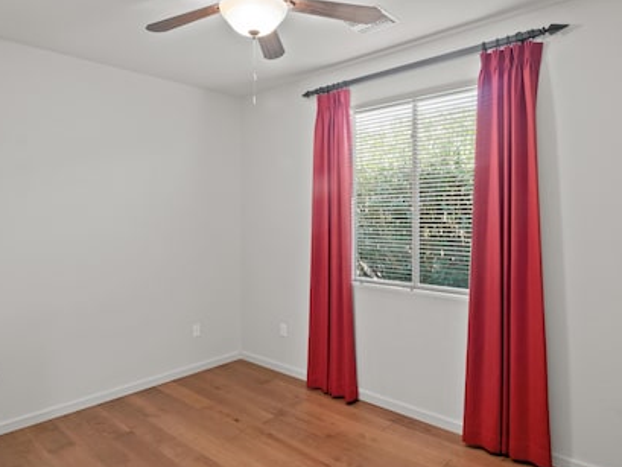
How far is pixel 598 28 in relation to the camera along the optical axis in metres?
2.31

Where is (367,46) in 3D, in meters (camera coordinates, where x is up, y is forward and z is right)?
(1.37, 3.01, 0.41)

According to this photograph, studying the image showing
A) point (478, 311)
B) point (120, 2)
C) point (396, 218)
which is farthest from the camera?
point (396, 218)

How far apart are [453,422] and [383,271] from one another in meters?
1.10

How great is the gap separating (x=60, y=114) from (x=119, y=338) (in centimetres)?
182

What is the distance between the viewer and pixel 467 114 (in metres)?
2.86

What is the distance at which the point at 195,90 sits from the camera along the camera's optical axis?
393 cm

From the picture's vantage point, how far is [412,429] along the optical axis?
3.02 meters

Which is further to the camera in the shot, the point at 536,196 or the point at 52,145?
the point at 52,145

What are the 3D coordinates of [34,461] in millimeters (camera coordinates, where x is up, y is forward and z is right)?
(-1339, 2569, -1643)

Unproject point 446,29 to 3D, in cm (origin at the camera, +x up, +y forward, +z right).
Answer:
(136, 275, 89)

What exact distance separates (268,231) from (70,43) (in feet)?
7.39

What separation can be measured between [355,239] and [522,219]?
131 cm

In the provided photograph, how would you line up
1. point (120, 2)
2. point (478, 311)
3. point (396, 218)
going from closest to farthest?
1. point (120, 2)
2. point (478, 311)
3. point (396, 218)

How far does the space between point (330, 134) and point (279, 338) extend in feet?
6.43

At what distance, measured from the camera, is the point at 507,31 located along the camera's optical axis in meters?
2.61

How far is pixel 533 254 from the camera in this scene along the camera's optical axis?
2503 mm

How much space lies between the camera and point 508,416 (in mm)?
2663

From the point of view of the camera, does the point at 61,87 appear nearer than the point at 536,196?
No

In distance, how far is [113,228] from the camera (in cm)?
341

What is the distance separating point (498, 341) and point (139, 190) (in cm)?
293

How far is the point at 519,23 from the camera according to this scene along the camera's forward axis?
256cm

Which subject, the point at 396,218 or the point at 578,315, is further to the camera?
the point at 396,218
